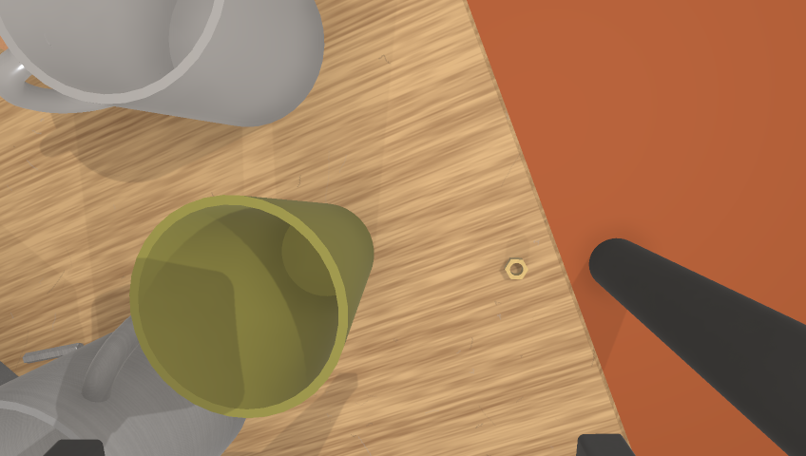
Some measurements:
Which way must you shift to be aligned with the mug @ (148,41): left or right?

Left.

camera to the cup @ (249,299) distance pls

0.211 metres.

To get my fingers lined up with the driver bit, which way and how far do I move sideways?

Left 0.184 metres.

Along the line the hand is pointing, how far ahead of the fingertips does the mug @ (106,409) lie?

0.085 metres.

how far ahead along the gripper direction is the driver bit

0.173 metres.

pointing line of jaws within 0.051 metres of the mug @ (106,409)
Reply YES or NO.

NO.

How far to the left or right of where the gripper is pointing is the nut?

Right 0.069 metres.

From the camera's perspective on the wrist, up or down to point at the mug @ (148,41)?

Up.

